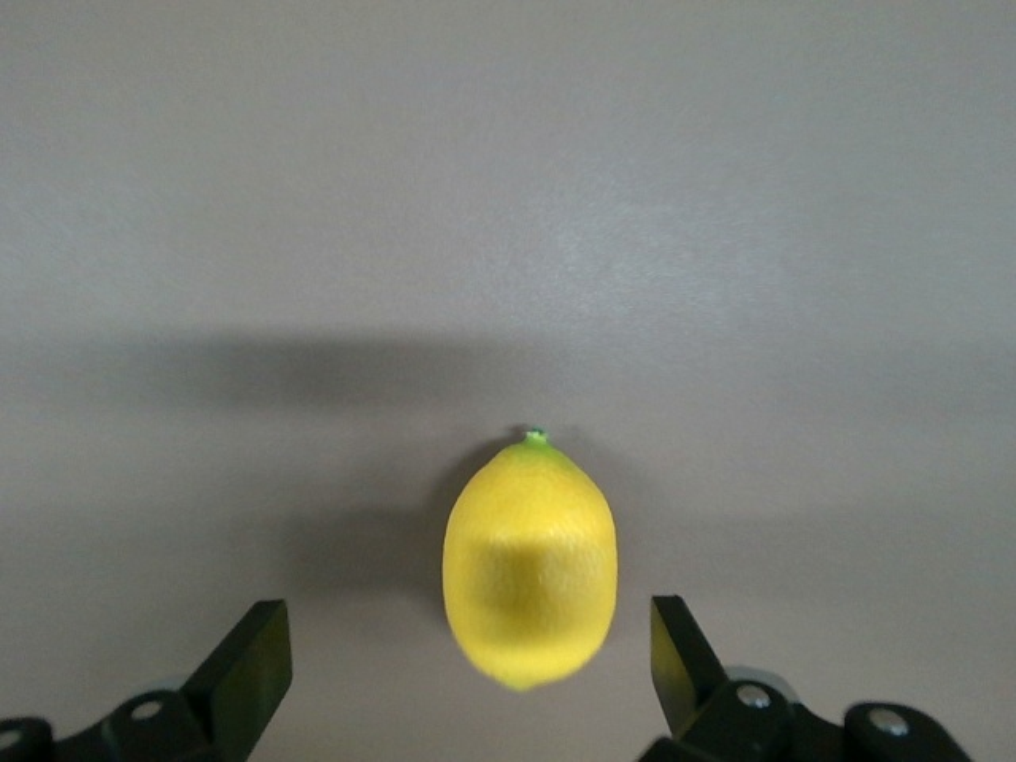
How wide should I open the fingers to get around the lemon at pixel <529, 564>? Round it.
roughly 6 cm
